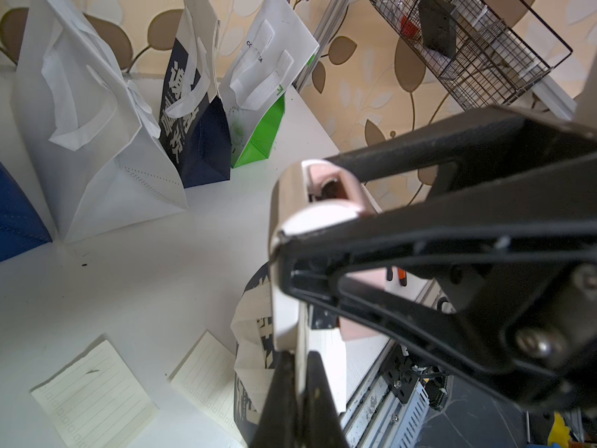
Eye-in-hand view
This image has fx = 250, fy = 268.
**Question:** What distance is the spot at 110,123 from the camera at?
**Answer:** Roughly 252 millimeters.

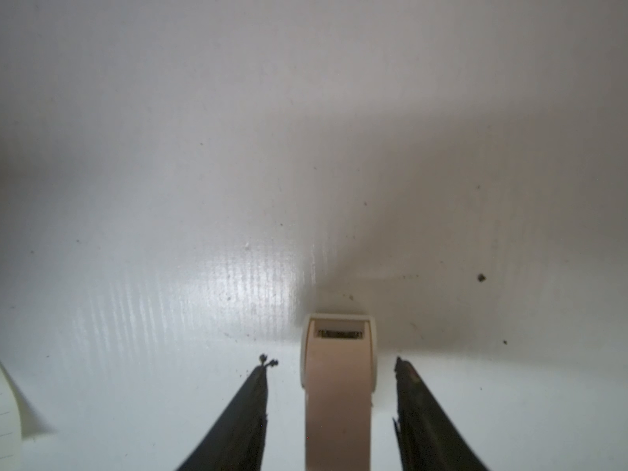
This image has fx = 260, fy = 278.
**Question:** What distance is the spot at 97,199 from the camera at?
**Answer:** Roughly 117 millimeters.

